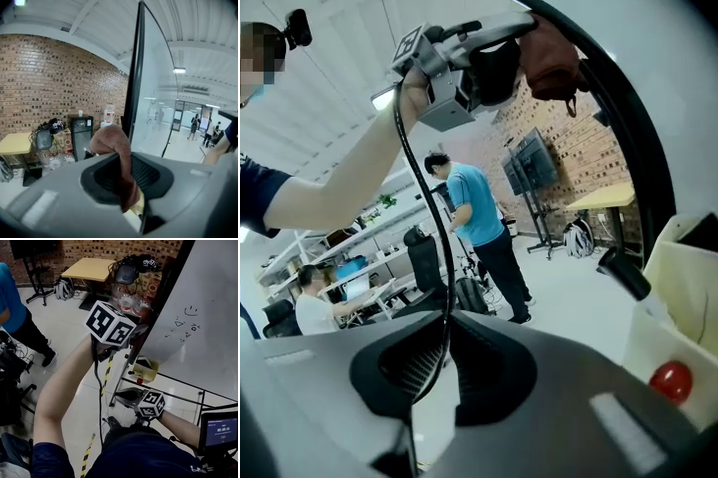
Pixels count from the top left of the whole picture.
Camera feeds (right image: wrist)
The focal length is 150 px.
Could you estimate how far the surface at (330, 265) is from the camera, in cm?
157.3
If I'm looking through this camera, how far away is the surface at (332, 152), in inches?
51.9
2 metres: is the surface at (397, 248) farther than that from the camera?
No.
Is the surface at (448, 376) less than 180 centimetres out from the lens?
Yes.
